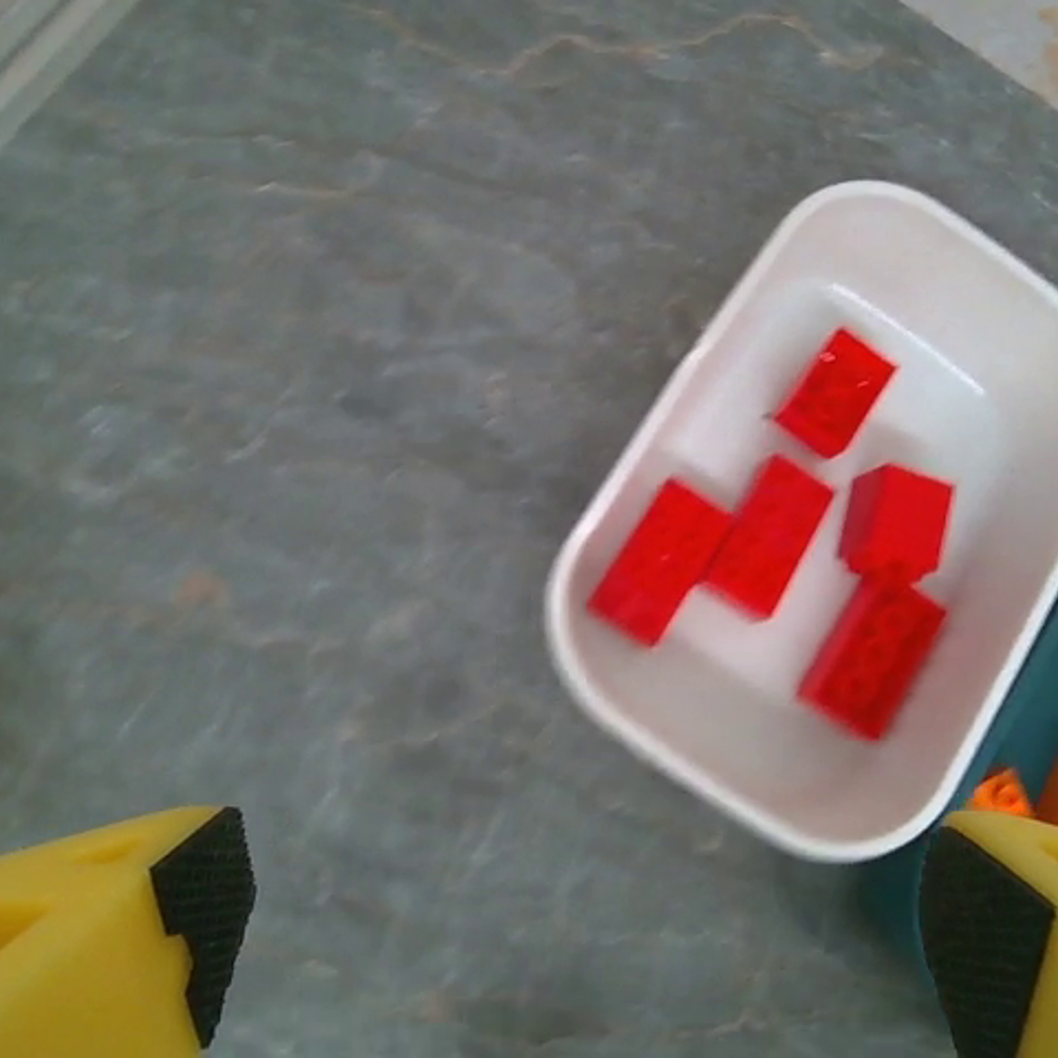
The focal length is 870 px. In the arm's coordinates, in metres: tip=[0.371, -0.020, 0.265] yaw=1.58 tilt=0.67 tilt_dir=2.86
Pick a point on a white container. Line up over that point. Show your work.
White container: at (1006, 402)
Spot straight below the gripper: (452, 738)
Gap right in the image ≈ 0.240 m
Gap up in the image ≈ 0.141 m
Image right, in the arm's axes = (cos(yaw), sin(yaw)) = (cos(1.58), sin(1.58)) = (-0.009, 1.000)
Image up, in the arm's axes = (-sin(yaw), cos(yaw)) = (-1.000, -0.009)
Move = gap right · image right + gap up · image up = 0.240 · (-0.009, 1.000) + 0.141 · (-1.000, -0.009) = (-0.143, 0.239) m
Target = tip + move = (0.371, -0.020) + (-0.143, 0.239) = (0.228, 0.219) m
Length of the move = √((-0.143)² + 0.239²) = 0.279 m
Lined up to begin with (within 0.02 m)? 0.279 ≥ 0.02, so no
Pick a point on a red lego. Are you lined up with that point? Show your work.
Red lego: at (779, 516)
Spot straight below the gripper: (452, 738)
Gap right in the image ≈ 0.130 m
Gap up in the image ≈ 0.087 m
Image right, in the arm's axes = (cos(yaw), sin(yaw)) = (cos(1.58), sin(1.58)) = (-0.009, 1.000)
Image up, in the arm's axes = (-sin(yaw), cos(yaw)) = (-1.000, -0.009)
Move = gap right · image right + gap up · image up = 0.130 · (-0.009, 1.000) + 0.087 · (-1.000, -0.009) = (-0.088, 0.129) m
Target = tip + move = (0.371, -0.020) + (-0.088, 0.129) = (0.283, 0.109) m
Length of the move = √((-0.088)² + 0.129²) = 0.156 m
Lined up (within 0.02 m)? 0.156 ≥ 0.02, so no
